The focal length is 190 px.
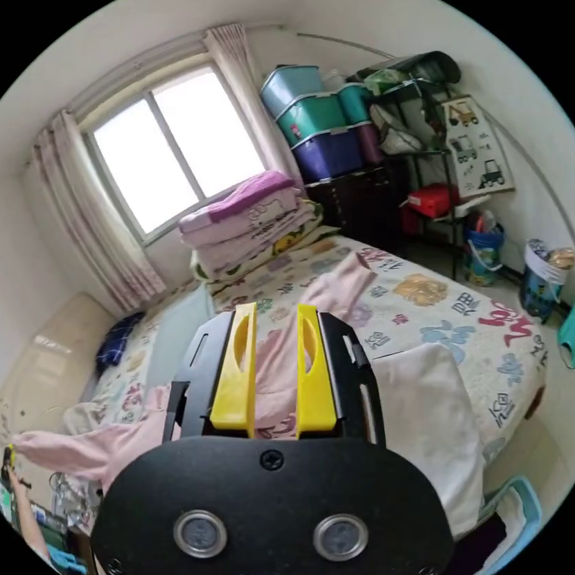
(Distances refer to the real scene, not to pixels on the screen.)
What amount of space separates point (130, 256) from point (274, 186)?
1948 mm

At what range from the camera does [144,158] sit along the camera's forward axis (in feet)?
6.43

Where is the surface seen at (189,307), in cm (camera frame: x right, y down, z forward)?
(-97.0, 17.8, 177.5)

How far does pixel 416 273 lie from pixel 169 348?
1824 mm

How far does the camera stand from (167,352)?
50.42 inches

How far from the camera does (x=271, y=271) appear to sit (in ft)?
5.62

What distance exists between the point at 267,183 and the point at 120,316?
2.67m

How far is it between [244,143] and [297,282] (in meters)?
2.24

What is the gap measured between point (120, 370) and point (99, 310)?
1.52 m

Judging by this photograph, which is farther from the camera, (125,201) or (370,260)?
(125,201)

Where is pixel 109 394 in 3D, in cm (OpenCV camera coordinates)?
(-156.5, 88.8, 108.3)

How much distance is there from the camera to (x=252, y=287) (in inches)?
63.33

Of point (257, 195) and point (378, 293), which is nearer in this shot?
point (378, 293)

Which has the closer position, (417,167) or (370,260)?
(370,260)

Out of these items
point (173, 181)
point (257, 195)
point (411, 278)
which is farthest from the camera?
point (173, 181)

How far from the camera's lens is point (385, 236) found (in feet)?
7.15

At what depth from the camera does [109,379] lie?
1270 mm

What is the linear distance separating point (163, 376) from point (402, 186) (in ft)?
10.23

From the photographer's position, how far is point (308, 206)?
173.5cm

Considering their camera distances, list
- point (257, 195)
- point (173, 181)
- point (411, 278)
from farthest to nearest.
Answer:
point (173, 181) → point (257, 195) → point (411, 278)

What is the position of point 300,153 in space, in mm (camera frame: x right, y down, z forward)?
(166, -1562, 2008)

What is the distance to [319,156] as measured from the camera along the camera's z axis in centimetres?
179.2

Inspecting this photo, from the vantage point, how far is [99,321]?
2033mm
